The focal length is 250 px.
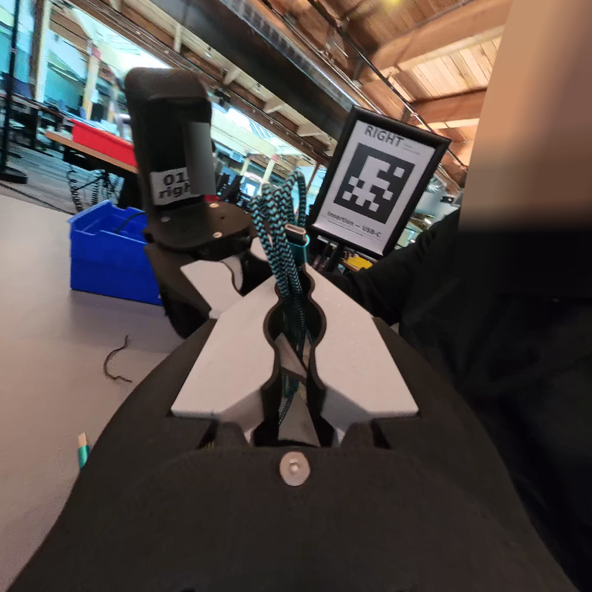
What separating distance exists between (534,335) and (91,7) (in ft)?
25.09

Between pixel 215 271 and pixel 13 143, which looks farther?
pixel 13 143

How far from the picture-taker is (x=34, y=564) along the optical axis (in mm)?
41

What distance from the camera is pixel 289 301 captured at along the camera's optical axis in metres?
0.12

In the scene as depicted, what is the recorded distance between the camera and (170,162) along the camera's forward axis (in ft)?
0.53

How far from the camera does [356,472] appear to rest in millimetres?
49

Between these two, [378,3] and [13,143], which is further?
[13,143]

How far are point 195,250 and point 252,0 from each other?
4.23 meters

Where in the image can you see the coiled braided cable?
(285, 230)

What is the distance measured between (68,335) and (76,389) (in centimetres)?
8.9

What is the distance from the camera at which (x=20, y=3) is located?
222.5cm

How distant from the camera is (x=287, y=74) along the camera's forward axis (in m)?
3.66

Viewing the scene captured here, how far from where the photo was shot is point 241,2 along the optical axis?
108.35 inches

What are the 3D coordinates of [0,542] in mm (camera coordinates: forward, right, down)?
(141, -168, 140)

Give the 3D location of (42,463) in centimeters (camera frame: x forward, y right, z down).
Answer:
(17.9, -18.3, 12.1)

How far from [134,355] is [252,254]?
23.4 centimetres

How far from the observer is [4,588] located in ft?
0.42
